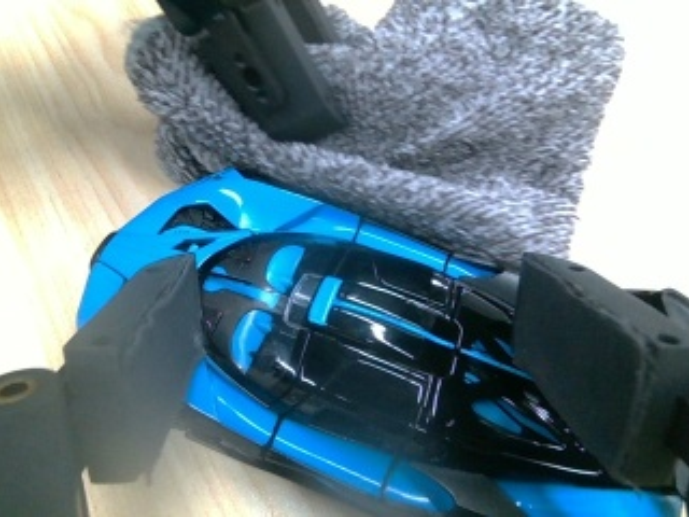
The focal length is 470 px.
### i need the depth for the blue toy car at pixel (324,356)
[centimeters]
It's roughly 8.6 cm from the lens.

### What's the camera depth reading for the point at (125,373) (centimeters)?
About 5.9 cm.

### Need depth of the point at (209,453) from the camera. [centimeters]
I'd estimate 11.3 cm.

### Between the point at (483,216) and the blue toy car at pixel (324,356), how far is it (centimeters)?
Close to 4.8 cm.

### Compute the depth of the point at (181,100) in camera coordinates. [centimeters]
Depth: 12.0 cm.

